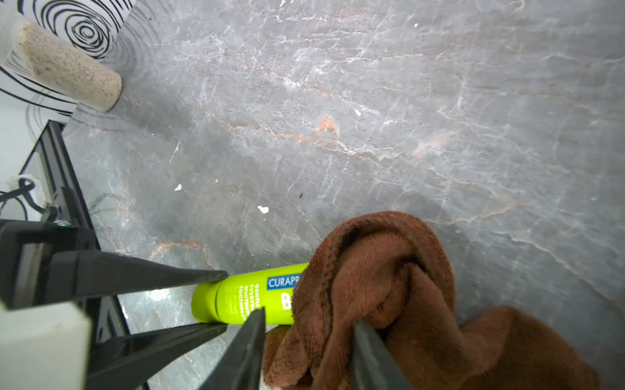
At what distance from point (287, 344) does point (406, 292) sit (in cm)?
6.4

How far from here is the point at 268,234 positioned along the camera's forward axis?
0.180 m

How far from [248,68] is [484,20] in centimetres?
19.8

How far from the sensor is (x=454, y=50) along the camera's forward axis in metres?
0.147

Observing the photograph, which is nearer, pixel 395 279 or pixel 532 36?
pixel 395 279

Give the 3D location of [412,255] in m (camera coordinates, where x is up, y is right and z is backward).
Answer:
(-0.027, 0.050, -0.104)

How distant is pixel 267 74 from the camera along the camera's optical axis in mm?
216

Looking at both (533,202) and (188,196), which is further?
(188,196)

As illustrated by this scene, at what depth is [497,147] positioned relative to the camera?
12.6 cm

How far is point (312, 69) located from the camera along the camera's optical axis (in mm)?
194

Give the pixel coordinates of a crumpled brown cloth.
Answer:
(389, 287)

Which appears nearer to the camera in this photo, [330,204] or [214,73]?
[330,204]

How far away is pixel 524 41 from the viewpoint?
5.16 inches

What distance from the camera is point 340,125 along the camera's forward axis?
17.1cm

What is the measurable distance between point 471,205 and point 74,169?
538 millimetres

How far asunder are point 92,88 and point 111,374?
0.378 metres

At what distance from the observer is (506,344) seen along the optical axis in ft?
0.344

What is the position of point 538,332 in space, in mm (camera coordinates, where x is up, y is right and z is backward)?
(-60, 108, -101)
